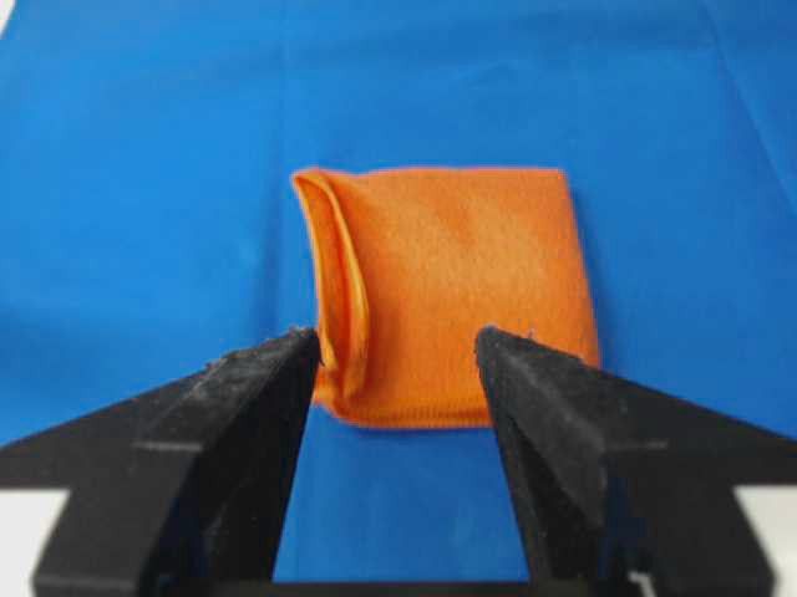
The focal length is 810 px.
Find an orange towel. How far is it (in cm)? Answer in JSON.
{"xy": [430, 255], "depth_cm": 40.4}
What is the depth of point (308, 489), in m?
0.352
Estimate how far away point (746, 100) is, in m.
0.481
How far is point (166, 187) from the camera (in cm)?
47.3
